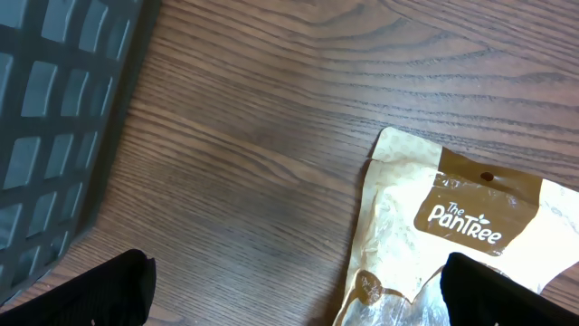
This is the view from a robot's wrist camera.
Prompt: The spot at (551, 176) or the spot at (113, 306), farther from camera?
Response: The spot at (551, 176).

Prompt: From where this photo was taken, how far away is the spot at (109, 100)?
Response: 189 mm.

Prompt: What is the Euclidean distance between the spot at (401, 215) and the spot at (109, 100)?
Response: 209 mm.

